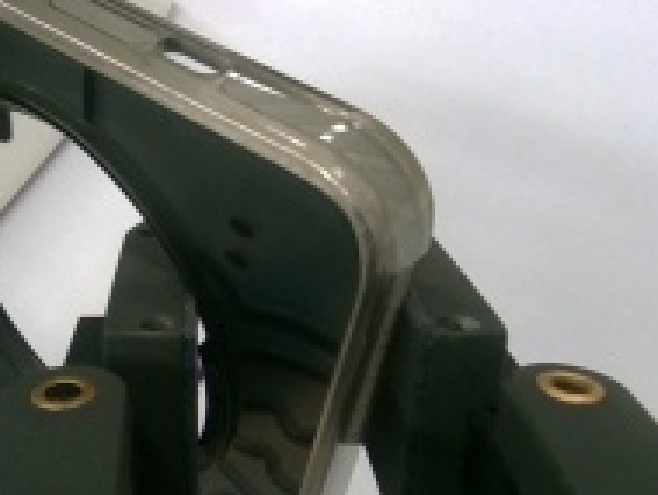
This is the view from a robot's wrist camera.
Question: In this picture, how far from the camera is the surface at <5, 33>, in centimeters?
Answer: 8.6 cm

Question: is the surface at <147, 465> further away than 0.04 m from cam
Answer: Yes

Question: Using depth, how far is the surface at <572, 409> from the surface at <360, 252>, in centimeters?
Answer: 2.4 cm

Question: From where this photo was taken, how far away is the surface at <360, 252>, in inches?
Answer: 3.0 in

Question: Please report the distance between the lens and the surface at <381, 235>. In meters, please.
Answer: 0.075 m

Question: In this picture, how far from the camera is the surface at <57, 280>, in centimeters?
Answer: 31.7 cm

